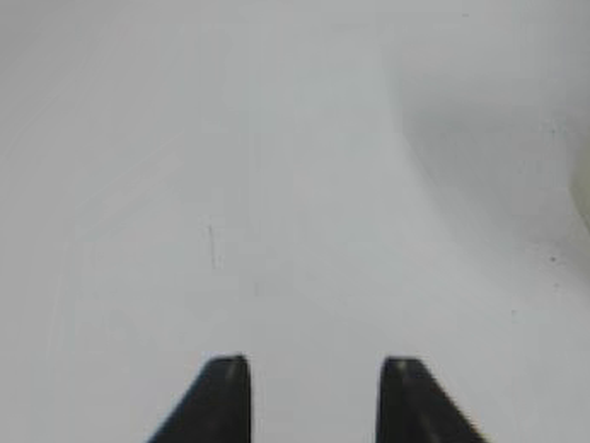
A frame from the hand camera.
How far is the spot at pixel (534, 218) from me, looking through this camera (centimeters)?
Approximately 50cm
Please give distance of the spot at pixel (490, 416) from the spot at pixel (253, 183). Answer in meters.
Approximately 0.20m
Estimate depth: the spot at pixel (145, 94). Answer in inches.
Approximately 23in
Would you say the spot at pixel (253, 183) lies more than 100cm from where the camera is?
No
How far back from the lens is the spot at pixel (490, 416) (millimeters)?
Approximately 406mm
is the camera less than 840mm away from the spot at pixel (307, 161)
Yes
